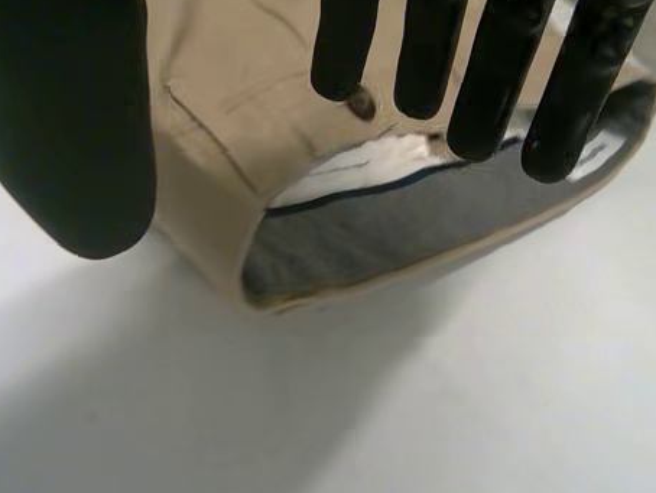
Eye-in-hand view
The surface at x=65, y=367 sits 15.1cm from the camera.
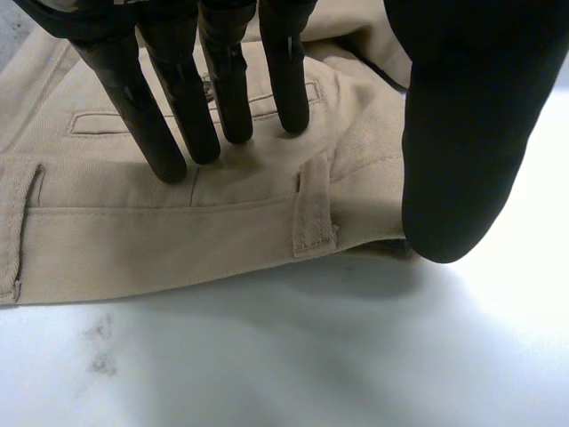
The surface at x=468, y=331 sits 21.7cm from the camera.
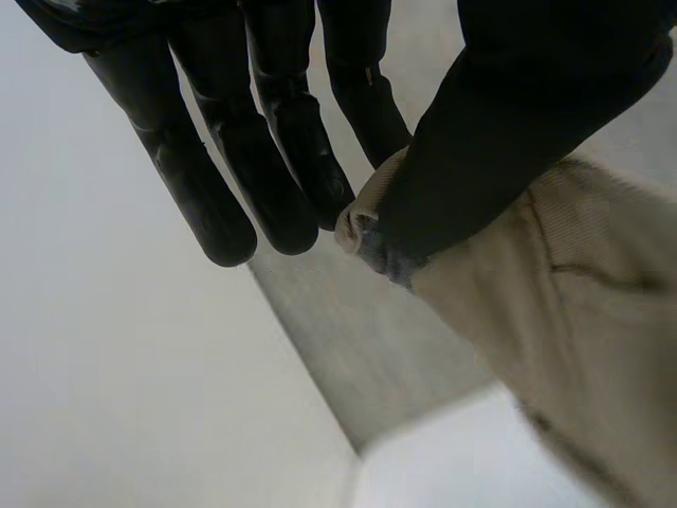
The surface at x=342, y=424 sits 65.8cm from the camera.
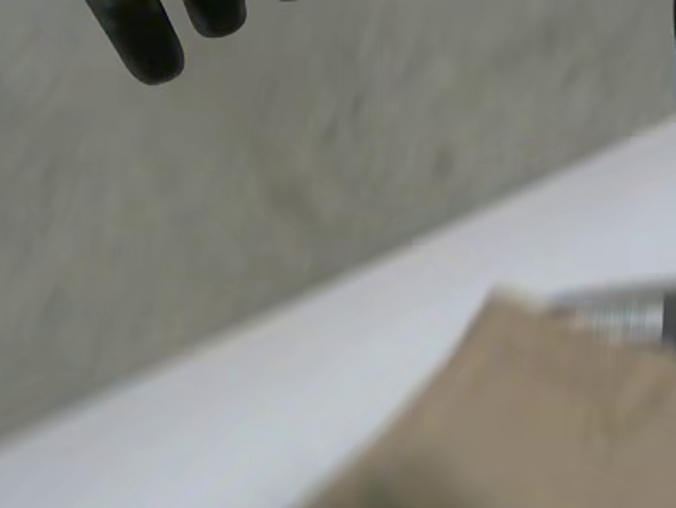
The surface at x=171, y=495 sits 44.7cm from the camera.
